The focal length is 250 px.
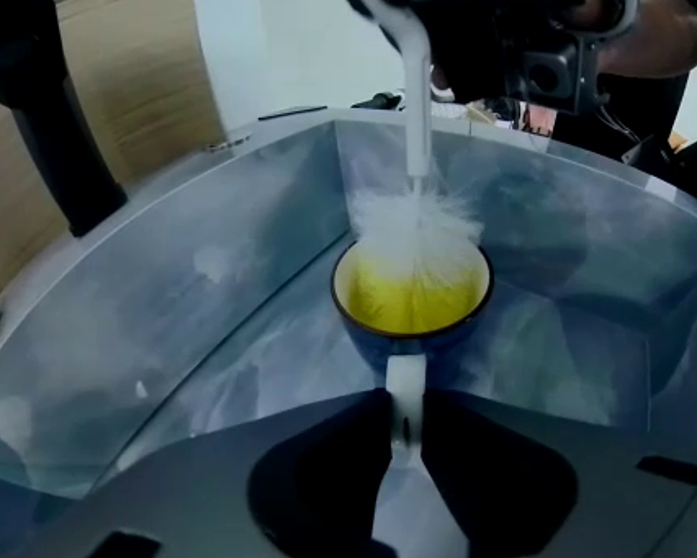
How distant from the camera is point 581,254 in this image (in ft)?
0.450

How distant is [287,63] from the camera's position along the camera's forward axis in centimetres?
46.4

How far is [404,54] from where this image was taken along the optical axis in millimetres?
66

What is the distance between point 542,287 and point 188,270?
0.939ft

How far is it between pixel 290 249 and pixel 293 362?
10.2 centimetres

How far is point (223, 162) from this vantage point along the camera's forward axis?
0.540 ft

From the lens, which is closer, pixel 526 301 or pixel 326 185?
pixel 526 301

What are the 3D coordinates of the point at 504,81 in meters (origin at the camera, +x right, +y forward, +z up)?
(0.086, 0.100, 0.117)

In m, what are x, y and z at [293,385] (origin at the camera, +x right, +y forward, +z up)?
(-0.043, 0.183, -0.080)

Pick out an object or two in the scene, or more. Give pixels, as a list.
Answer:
- sink (125, 337)

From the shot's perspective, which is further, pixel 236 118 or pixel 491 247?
pixel 236 118

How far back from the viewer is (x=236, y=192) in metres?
0.175

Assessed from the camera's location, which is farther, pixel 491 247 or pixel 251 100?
pixel 251 100

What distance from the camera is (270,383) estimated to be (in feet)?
0.613

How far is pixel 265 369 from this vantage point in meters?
0.196

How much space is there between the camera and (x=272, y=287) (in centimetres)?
24.0

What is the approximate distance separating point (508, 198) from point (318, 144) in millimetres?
170

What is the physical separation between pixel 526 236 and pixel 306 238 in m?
0.200
